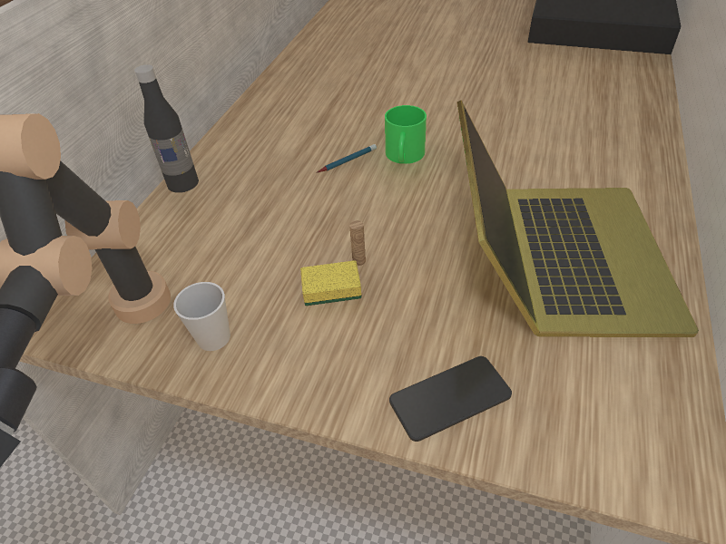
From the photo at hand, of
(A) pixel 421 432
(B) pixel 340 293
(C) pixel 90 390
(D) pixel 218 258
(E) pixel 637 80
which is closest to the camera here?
(A) pixel 421 432

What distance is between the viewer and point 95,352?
31.19 inches

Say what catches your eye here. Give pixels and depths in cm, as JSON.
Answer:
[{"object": "mug", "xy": [405, 138], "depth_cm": 104.0}, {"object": "pen", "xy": [348, 158], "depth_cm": 108.7}, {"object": "sponge", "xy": [330, 283], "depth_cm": 82.5}, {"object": "cylinder", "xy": [358, 242], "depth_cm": 85.4}]

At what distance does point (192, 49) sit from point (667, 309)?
107.7 cm

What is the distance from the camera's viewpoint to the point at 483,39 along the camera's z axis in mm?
1458

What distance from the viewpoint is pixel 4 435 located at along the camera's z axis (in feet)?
1.483

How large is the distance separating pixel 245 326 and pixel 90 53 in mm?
566

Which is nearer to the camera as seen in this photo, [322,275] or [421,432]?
[421,432]

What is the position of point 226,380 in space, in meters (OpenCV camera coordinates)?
(-0.185, 0.147, 0.749)

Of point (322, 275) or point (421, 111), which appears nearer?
point (322, 275)

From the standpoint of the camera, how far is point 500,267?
67.8 cm

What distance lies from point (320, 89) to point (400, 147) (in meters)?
0.394

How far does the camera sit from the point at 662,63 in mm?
1322

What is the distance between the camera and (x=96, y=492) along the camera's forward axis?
1.214 meters

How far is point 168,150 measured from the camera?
981mm

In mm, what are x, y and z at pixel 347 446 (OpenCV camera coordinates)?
(-20, 217, 684)

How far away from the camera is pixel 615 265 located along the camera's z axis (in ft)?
2.785

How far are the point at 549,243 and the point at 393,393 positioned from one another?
0.374 metres
